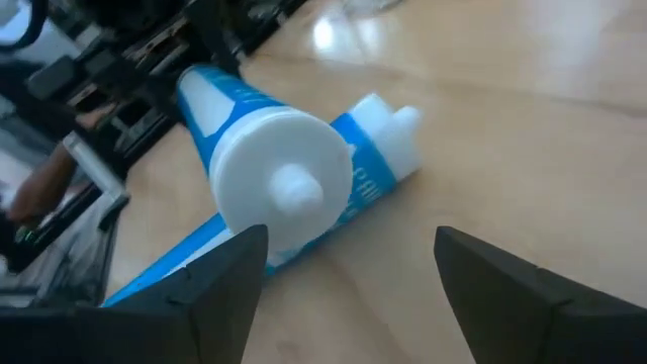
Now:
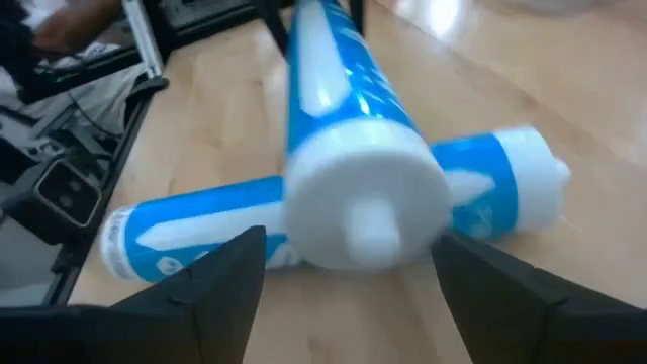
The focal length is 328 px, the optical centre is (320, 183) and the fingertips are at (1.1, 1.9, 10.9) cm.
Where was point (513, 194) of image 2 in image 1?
[372, 151]
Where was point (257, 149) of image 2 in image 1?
[207, 210]
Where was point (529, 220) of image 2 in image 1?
[398, 166]
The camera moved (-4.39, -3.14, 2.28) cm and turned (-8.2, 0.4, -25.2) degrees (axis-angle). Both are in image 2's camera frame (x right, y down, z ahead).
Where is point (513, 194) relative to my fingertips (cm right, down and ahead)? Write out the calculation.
In image 1: (372, 151)
Lens distortion: small
With the camera's turn undone = (372, 151) rotated by (8.2, -0.4, 25.2) degrees = (390, 130)
Disparity in x = 390 - 513 = -123 px
Pixels from centre = 390 - 320 = 70 px
Depth = (focal length * move right - pixels from centre * move ahead) / disparity = (328 * (-4.39) - 70 * 2.28) / (-123) = (-1439.92 - 159.6) / (-123) = -1599.52 / (-123) = 13.0 cm
Right of the camera = (x - centre x) * depth / focal length = (513 - 320) * 13.0 / 328 = 7.6 cm
Down from the camera = (y - centre y) * depth / focal length = (194 - 183) * 13.0 / 328 = 0.4 cm
Offset = (right, down, depth) - fingertips = (7.6, 0.4, 13.0) - (1.1, 1.9, 10.9) = (6.5, -1.5, 2.1) cm
Between the fingers? no
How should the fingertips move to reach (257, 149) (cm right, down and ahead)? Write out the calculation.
In image 1: (207, 210)
Lens distortion: small
With the camera's turn undone = (207, 210) rotated by (8.2, -0.4, 25.2) degrees = (213, 113)
Disparity in x = 213 - 257 = -44 px
Pixels from centre = 213 - 320 = -107 px
Depth = (focal length * move right - pixels from centre * move ahead) / disparity = (328 * (-4.39) - (-107) * 2.28) / (-44) = (-1439.92 - (-243.96)) / (-44) = -1195.96 / (-44) = 27.2 cm
Right of the camera = (x - centre x) * depth / focal length = (257 - 320) * 27.2 / 328 = -5.2 cm
Down from the camera = (y - centre y) * depth / focal length = (149 - 183) * 27.2 / 328 = -2.8 cm
Offset = (right, down, depth) - fingertips = (-5.2, -2.8, 27.2) - (1.1, 1.9, 10.9) = (-6.3, -4.7, 16.3) cm
Between the fingers? no
